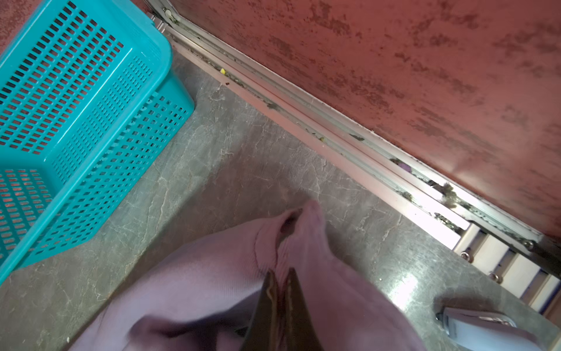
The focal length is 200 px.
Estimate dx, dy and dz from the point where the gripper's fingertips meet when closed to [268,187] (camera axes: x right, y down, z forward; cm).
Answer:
(-1.1, -2.8, 17.7)

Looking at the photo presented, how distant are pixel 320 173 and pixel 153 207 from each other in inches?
10.26

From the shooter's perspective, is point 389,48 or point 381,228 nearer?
point 389,48

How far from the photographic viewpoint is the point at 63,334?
0.31 m

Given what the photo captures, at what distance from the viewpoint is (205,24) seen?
38.5cm

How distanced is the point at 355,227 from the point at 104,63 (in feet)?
1.61

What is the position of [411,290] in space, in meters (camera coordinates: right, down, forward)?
(0.146, 0.122, 0.215)

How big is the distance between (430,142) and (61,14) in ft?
1.79

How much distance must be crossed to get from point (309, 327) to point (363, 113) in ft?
0.88

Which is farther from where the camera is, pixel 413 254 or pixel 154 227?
pixel 154 227

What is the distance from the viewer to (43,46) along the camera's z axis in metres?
0.30

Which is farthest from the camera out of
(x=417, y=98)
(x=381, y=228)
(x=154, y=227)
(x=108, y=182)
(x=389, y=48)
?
(x=154, y=227)

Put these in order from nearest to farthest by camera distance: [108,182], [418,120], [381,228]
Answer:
[418,120] < [381,228] < [108,182]

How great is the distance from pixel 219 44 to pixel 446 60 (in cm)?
37.5

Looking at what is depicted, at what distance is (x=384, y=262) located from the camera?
0.738 ft

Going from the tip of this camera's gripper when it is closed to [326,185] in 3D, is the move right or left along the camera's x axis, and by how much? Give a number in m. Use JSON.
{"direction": "right", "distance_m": 0.064}

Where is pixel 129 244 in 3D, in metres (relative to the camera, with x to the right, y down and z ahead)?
(-0.231, 0.109, 0.309)

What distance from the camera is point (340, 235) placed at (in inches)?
9.46

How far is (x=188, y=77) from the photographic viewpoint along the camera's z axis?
0.34m

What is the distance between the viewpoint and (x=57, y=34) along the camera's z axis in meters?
0.30

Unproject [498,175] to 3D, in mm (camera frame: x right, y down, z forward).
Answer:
(224, 5, 199)

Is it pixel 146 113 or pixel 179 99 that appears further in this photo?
pixel 179 99

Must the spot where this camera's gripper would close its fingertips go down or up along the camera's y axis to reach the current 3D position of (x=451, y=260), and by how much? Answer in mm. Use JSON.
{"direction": "down", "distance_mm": 40}

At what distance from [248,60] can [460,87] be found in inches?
12.10

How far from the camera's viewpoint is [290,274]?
0.08 m

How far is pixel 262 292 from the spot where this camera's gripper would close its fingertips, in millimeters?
18

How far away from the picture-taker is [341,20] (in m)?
0.17
